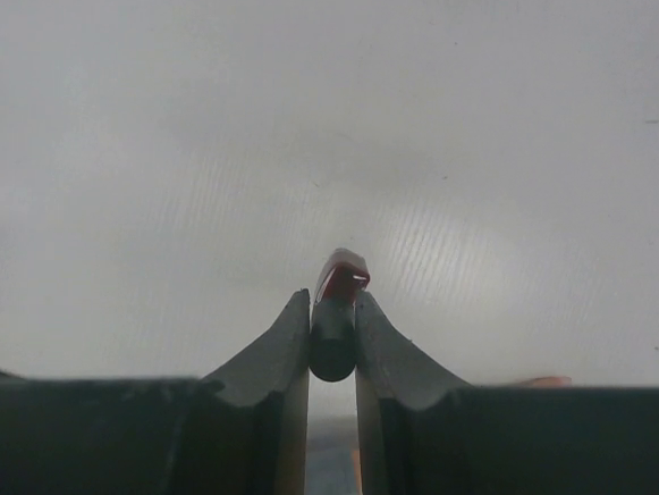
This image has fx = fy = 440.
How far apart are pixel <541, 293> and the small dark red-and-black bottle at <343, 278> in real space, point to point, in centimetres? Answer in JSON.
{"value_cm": 23.5}
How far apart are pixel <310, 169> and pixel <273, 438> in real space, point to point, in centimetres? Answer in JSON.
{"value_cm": 30.1}
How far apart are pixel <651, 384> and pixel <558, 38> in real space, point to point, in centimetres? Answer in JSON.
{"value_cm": 27.7}
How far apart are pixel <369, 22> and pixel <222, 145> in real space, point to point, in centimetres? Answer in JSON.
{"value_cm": 14.6}
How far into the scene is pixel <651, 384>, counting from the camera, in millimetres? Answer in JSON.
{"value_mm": 340}
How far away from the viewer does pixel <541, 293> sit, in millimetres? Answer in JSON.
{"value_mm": 340}
